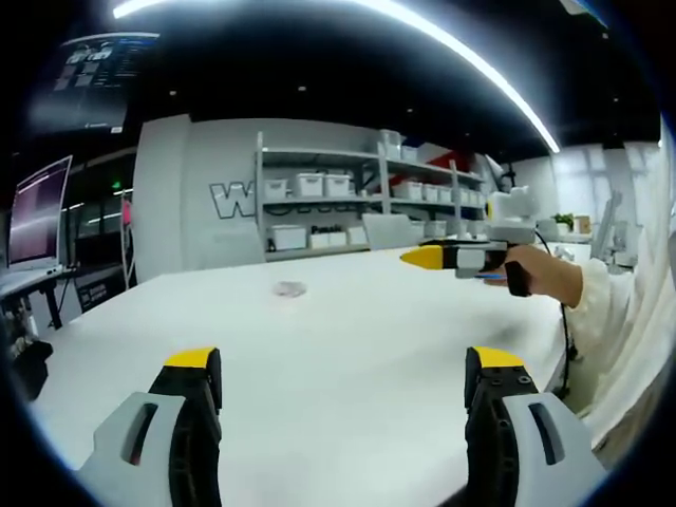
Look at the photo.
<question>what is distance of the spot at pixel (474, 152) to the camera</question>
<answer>426.2 centimeters</answer>
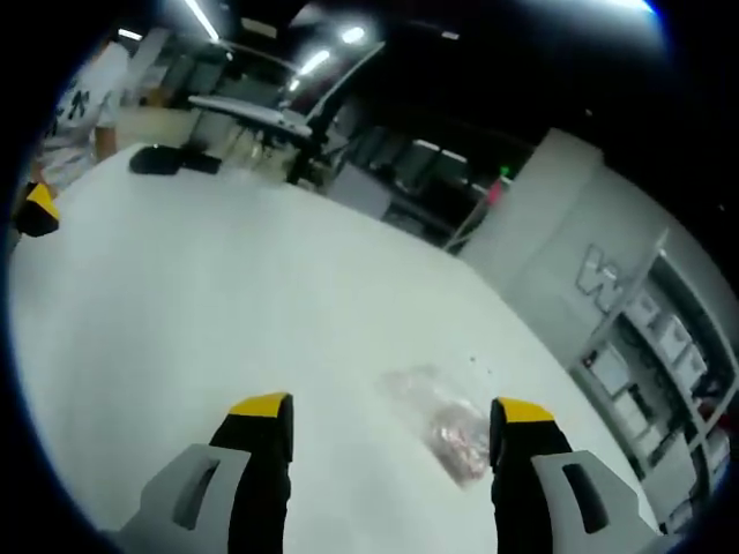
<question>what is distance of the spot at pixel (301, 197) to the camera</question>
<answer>47.8 centimeters</answer>
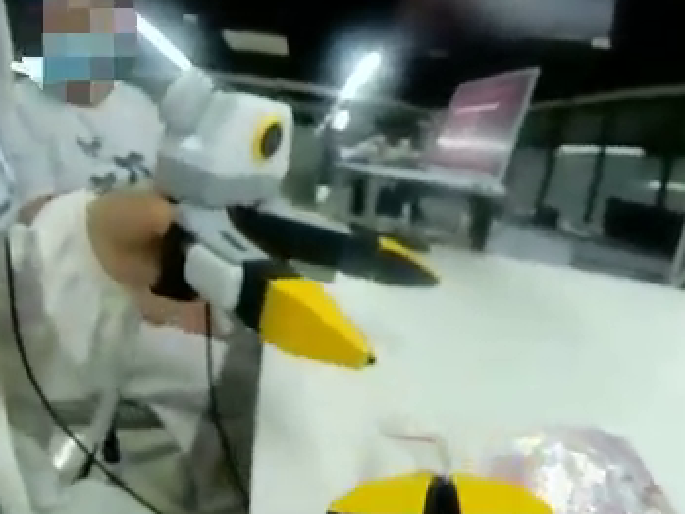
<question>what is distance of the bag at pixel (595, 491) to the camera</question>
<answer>11.9 centimeters</answer>
